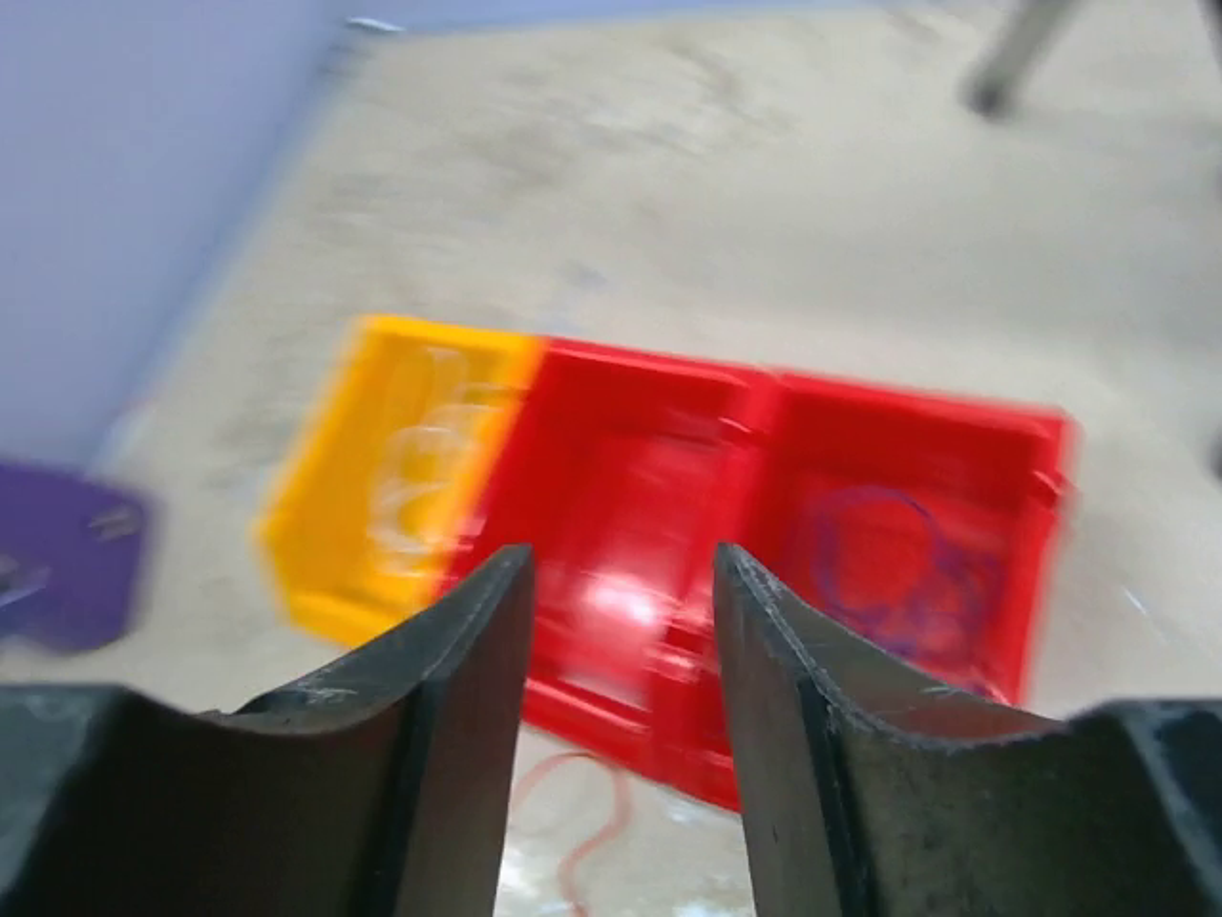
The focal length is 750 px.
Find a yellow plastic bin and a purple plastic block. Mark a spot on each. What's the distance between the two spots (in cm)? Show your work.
Yellow plastic bin: at (396, 457), depth ≈ 44.8 cm
Purple plastic block: at (73, 533), depth ≈ 47.8 cm
Difference across the image ≈ 22.4 cm
Depth difference = 47.8 − 44.8 = 3.0 cm
Total distance = √(difference across the image² + depth difference²) = √(22.4² + 3.0²) = 22.6 cm
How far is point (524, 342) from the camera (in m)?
0.387
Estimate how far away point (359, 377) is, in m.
0.419
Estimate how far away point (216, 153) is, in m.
0.671
